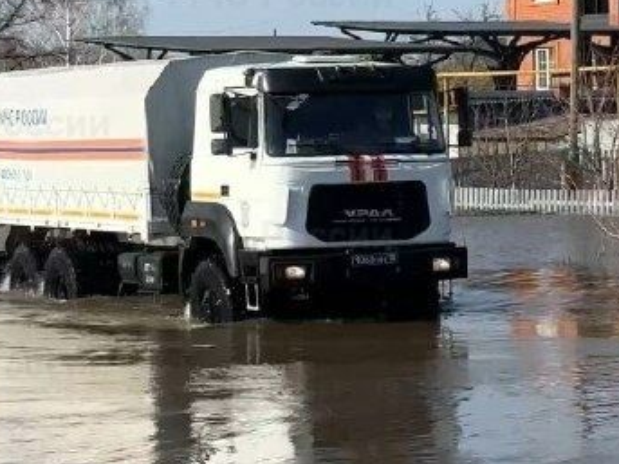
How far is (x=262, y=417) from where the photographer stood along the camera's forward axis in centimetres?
1569

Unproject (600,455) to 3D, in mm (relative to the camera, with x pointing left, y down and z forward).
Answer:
(-1799, 1386, 13607)

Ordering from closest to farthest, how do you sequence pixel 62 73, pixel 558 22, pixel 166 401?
pixel 166 401, pixel 62 73, pixel 558 22

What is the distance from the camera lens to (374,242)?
22121 mm

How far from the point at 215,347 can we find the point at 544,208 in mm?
24785

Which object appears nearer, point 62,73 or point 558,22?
point 62,73

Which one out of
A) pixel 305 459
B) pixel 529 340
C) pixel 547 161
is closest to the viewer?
pixel 305 459

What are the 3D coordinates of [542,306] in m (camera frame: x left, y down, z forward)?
(-2.62, 0.83, 24.74)

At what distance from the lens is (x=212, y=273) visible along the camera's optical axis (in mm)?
22677

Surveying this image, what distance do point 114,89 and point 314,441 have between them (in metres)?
11.1

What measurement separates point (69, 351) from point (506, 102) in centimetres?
3804

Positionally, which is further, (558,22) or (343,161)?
(558,22)

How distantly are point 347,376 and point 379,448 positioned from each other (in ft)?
13.5

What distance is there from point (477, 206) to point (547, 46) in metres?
28.3

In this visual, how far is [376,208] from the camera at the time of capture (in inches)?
870

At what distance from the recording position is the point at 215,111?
22.6 metres

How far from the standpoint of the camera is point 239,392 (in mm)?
17244

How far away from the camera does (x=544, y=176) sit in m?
47.4

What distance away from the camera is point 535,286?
27.6 m

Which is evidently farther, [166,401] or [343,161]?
[343,161]

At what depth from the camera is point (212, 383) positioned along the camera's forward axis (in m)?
17.9

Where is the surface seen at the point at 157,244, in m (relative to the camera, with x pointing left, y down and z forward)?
(1.67, 0.14, 24.25)

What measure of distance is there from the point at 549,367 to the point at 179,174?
6.55 meters
